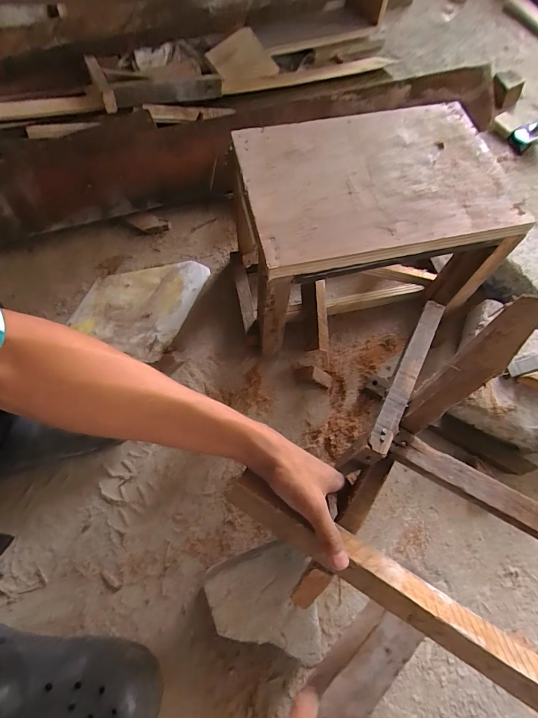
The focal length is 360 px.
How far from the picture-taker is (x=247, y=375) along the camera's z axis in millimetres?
579

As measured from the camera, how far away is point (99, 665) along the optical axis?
1.192ft

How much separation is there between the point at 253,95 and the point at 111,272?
480 mm

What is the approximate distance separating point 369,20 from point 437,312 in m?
1.008

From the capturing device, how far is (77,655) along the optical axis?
1.213 feet

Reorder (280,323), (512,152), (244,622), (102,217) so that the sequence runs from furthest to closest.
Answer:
(512,152), (102,217), (280,323), (244,622)

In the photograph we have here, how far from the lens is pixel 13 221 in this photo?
617mm

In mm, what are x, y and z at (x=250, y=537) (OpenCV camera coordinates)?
(-26, 244, 475)

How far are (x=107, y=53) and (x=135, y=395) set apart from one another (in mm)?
858

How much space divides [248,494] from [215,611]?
6.00 inches

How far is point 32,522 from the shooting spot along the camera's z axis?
46.8cm

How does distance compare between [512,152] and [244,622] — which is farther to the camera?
[512,152]

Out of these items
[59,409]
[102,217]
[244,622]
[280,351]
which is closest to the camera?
[59,409]

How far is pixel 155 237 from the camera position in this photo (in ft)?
2.267

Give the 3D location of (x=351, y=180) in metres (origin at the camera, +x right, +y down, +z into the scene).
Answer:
(0.101, -0.219, 0.465)

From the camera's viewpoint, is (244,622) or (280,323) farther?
(280,323)

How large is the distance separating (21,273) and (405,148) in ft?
2.040

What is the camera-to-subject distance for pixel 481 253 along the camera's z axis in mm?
483

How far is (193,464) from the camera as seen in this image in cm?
51.2

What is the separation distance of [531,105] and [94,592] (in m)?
1.376

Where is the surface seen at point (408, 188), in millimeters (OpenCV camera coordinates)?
(172, -208, 464)

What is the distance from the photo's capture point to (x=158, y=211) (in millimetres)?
701

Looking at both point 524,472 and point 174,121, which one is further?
point 174,121
